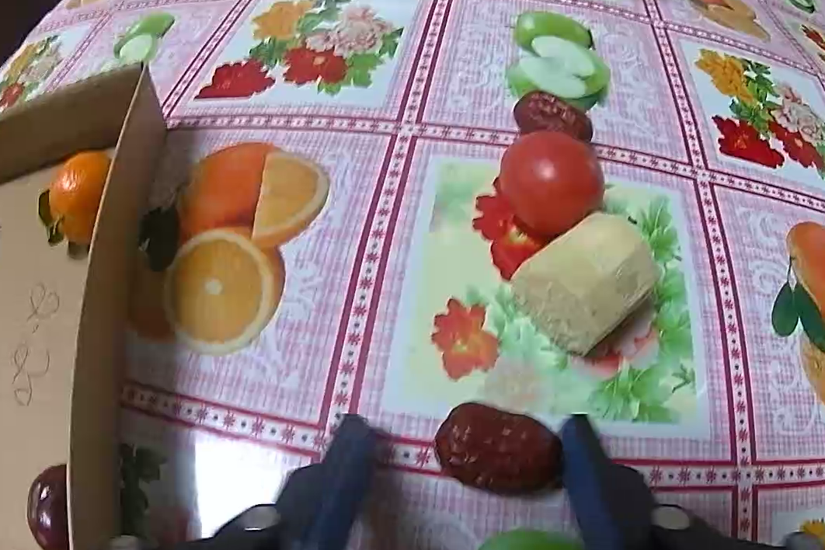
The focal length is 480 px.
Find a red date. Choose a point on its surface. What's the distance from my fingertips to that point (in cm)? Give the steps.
Where the fingertips would meet: pixel (463, 427), depth ≈ 13.1 cm
Red date: pixel (485, 446), depth ≈ 11.0 cm
Ahead = object depth - fingertip depth = 11.0 - 13.1 = -2.1 cm
Right of the fingertips ≈ 0.5 cm
Down from the fingertips ≈ -0.1 cm
Total distance = √(ahead² + right² + down²) = √((-2.1)² + 0.5² + (-0.1)²) = 2.2 cm
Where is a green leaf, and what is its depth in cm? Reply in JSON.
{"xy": [809, 313], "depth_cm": 15.0}
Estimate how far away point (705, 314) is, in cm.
14.8
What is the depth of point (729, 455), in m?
0.125
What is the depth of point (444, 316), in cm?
14.3
